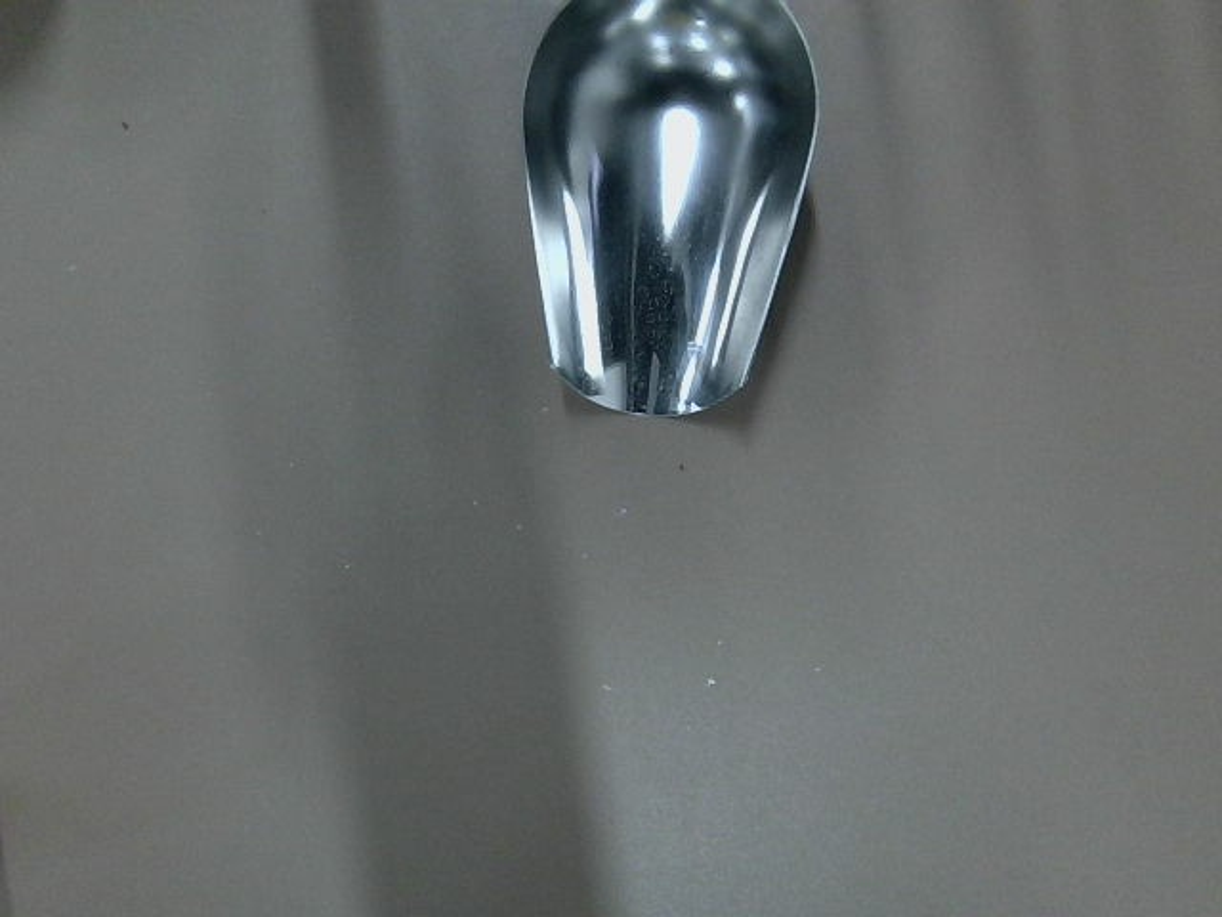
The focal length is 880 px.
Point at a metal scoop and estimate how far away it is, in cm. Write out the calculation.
Location: (673, 109)
Opposite edges: (531, 208), (799, 208)
Apparent size = 799 − 531 = 268 px
Real size ≈ 9.2 cm
Depth = focal length × real size ÷ apparent size = 880 × 9.2 ÷ 268 = 30.2 cm
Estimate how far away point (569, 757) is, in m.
0.328
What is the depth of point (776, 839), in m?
0.320
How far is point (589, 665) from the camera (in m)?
0.328
